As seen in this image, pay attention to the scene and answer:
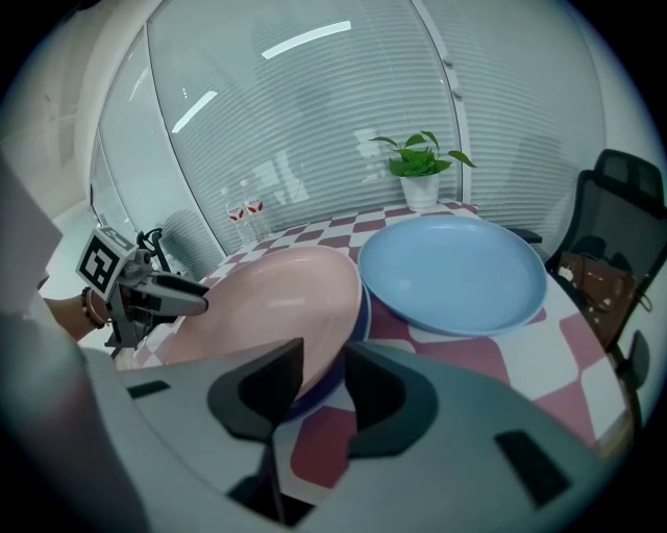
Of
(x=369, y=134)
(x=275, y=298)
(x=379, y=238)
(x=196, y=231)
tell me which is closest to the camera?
(x=275, y=298)

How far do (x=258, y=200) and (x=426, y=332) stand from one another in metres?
0.588

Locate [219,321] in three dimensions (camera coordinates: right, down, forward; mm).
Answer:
(-150, 77, 189)

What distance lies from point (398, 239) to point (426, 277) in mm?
98

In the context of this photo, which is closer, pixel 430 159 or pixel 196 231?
pixel 430 159

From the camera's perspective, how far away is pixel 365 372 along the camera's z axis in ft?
0.241

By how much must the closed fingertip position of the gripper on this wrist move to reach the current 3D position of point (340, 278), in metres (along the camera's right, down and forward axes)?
(0.022, -0.039, 0.068)

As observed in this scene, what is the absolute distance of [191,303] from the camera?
0.557ft

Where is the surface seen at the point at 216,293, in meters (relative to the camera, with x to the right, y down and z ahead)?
(-0.167, 0.041, 0.208)

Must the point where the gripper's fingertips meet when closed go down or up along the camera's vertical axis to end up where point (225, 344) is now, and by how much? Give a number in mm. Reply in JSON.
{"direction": "down", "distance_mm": 44}

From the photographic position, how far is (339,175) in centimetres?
48.4

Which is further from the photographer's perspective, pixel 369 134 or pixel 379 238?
pixel 369 134

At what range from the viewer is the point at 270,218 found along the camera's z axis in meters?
0.623

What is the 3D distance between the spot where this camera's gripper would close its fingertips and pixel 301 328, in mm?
60

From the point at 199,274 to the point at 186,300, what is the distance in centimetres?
111.9

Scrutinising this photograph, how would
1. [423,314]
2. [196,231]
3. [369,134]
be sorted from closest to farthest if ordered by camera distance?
[423,314], [369,134], [196,231]

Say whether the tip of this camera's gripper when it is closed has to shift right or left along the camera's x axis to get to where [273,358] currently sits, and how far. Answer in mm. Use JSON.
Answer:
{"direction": "left", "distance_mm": 20}

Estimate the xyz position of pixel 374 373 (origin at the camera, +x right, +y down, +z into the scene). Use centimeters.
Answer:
(2.3, 5.3, 6.7)

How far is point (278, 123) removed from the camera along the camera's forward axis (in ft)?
1.319

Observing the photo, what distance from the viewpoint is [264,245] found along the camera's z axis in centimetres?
52.1

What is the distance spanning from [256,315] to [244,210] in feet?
1.508

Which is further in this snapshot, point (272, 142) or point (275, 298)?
point (272, 142)

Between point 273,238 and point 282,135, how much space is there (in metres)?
0.363

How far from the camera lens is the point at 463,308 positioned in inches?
5.33

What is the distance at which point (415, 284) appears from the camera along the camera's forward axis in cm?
18.8

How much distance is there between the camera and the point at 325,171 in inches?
19.02

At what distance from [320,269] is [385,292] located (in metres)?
0.087
